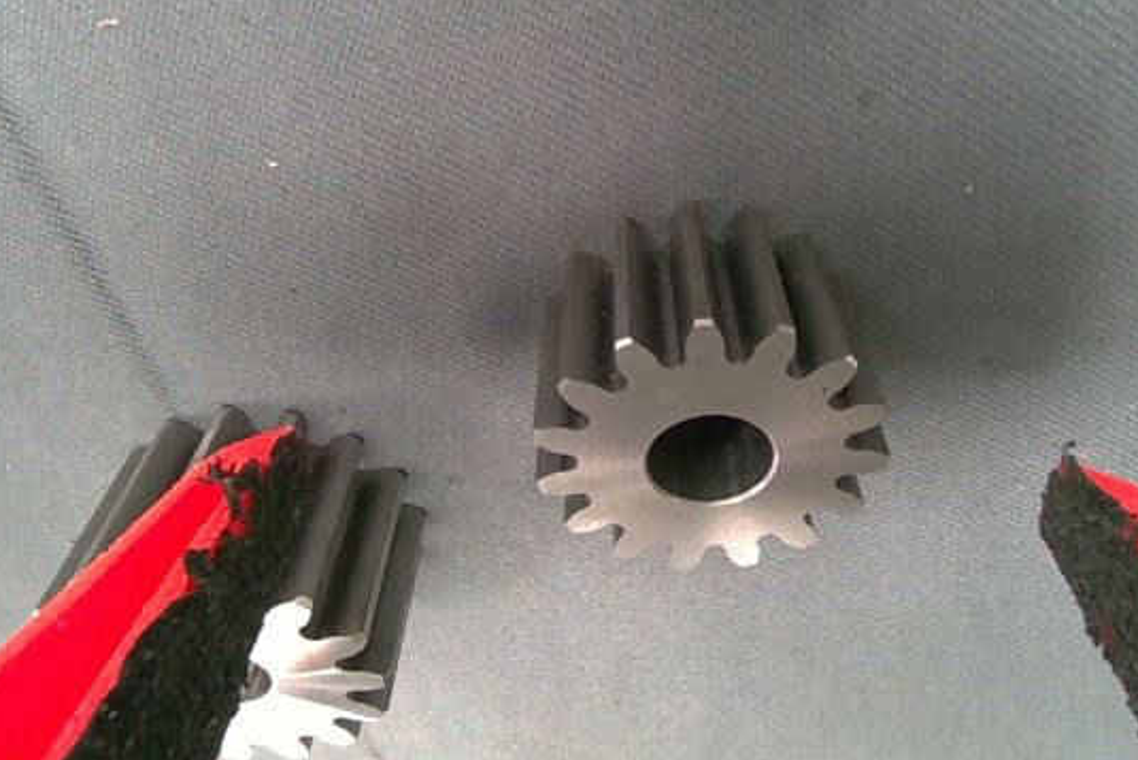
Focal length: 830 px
- estimated depth of the larger gear seen at x=677, y=407: 0.094 m
- the larger gear seen at x=677, y=407 est. width: 0.037 m
